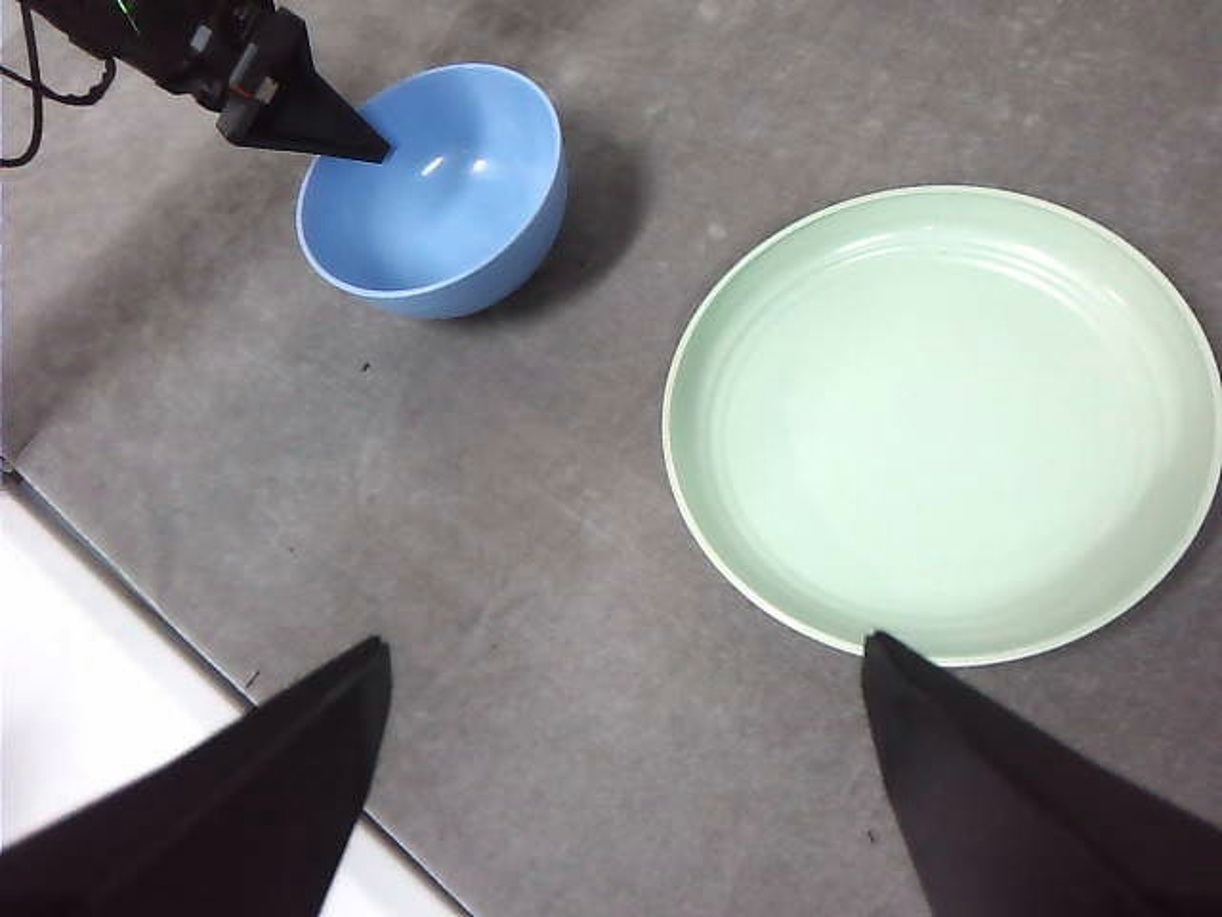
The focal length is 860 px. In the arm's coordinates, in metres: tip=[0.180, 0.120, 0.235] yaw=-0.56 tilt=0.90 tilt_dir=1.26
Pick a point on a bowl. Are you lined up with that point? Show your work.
Bowl: pixel (434, 230)
Where the gripper would land if lowered straight down: (807, 816)
Offset right in the picture ≈ -0.161 m
Offset up in the picture ≈ 0.284 m
Picture right, in the arm's axes = (cos(yaw), sin(yaw)) = (cos(-0.56), sin(-0.56)) = (0.847, -0.531)
Picture up, in the arm's axes = (-sin(yaw), cos(yaw)) = (0.531, 0.847)
Move = offset right · picture right + offset up · picture up = -0.161 · (0.847, -0.531) + 0.284 · (0.531, 0.847) = (0.014, 0.326) m
Goal = tip + move = (0.180, 0.120) + (0.014, 0.326) = (0.194, 0.446) m
Length of the move = √(0.014² + 0.326²) = 0.326 m
Lined up (within 0.02 m)? 0.326 ≥ 0.02, so no
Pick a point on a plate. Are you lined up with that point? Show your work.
Plate: pixel (940, 411)
Where the gripper would land if lowered straight down: (807, 816)
Offset right in the picture ≈ 0.068 m
Offset up in the picture ≈ 0.146 m
Picture right, in the arm's axes = (cos(yaw), sin(yaw)) = (cos(-0.56), sin(-0.56)) = (0.847, -0.531)
Picture up, in the arm's axes = (-sin(yaw), cos(yaw)) = (0.531, 0.847)
Move = offset right · picture right + offset up · picture up = 0.068 · (0.847, -0.531) + 0.146 · (0.531, 0.847) = (0.135, 0.088) m
Goal = tip + move = (0.180, 0.120) + (0.135, 0.088) = (0.315, 0.208) m
Length of the move = √(0.135² + 0.088²) = 0.161 m
Lined up (within 0.02 m)? 0.161 ≥ 0.02, so no
